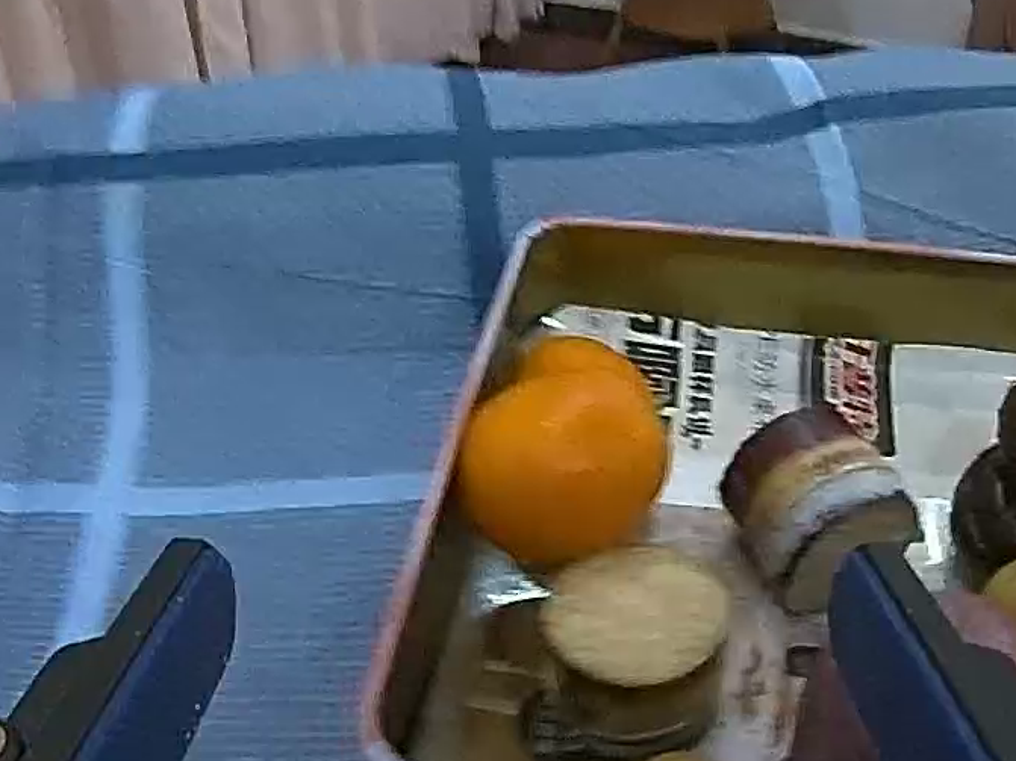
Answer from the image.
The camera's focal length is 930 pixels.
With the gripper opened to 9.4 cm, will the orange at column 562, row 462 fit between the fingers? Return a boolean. true
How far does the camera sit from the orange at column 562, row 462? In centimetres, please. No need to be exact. 17 cm
